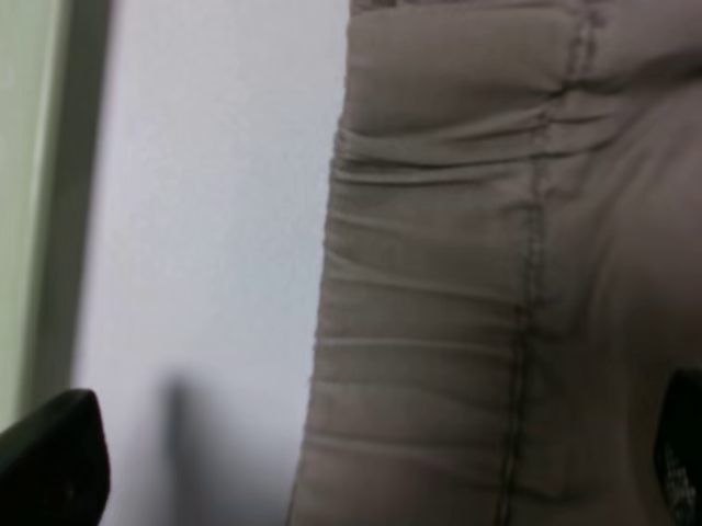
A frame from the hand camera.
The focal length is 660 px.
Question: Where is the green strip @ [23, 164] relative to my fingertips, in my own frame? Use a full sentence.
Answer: I can touch the green strip @ [23, 164] with my fingertips by moving 7.1 centimeters left, 4.2 centimeters up and 3.3 centimeters forward.

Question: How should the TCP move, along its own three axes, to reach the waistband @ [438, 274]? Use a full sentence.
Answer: Relative to the jaws and in their own frame, the waistband @ [438, 274] is 1.2 centimeters right, 2.6 centimeters up and 1.2 centimeters forward.

